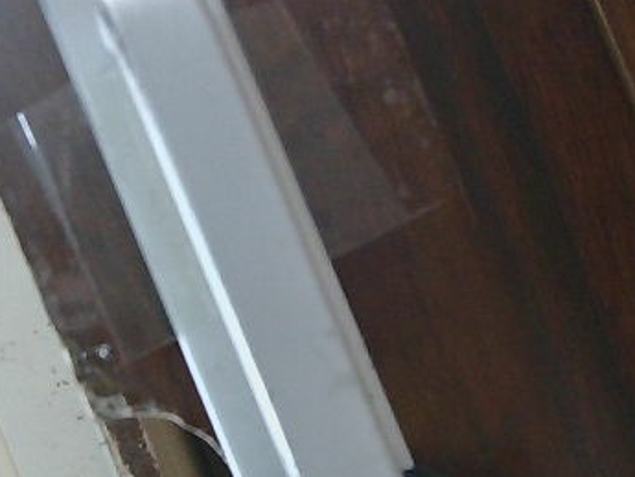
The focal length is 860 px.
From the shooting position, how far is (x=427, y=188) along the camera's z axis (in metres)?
0.267

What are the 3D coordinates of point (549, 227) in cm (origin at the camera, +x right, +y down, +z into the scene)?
(7.2, -0.3, 27.0)

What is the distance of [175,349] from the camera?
0.830ft

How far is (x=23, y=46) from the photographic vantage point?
0.259 metres

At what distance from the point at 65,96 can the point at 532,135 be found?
14.4 cm

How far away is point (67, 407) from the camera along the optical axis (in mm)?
256

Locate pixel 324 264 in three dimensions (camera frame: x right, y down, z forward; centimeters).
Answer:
(0.1, 0.4, 13.3)

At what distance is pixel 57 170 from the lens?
25.6 centimetres

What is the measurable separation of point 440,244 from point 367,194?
2.7 centimetres

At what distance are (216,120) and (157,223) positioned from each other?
0.042 m

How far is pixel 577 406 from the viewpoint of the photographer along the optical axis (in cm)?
26.6

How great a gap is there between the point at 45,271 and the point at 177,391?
53 millimetres

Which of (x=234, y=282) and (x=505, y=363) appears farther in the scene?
(x=505, y=363)

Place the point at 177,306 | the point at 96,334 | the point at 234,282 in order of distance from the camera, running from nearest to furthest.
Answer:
the point at 234,282, the point at 177,306, the point at 96,334

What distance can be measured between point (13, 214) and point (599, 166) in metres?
0.180

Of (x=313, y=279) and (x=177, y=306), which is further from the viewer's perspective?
(x=177, y=306)

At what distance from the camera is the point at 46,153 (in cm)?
25.7

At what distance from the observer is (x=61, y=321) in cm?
25.5

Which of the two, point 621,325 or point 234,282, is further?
point 621,325

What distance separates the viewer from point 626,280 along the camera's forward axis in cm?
27.1

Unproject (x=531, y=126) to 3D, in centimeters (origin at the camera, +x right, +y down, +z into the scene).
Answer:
(6.7, -3.5, 27.2)

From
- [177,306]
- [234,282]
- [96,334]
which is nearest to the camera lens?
[234,282]
